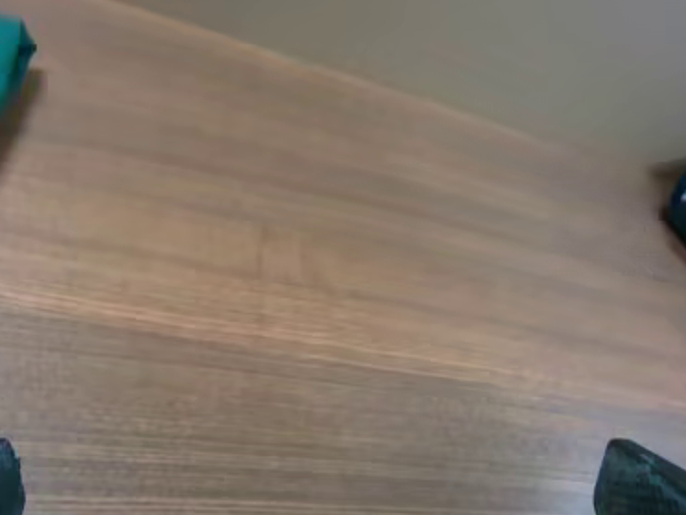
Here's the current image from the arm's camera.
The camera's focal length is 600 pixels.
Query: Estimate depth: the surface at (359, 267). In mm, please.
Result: The depth is 399 mm.
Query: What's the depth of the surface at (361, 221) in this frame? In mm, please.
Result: Its depth is about 438 mm.
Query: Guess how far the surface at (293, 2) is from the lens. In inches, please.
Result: Maybe 22.2 in.
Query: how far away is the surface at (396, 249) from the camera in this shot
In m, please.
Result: Depth: 0.431 m.
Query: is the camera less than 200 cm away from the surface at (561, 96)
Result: Yes
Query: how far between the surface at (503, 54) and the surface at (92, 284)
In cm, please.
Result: Around 49.7 cm, point to point.
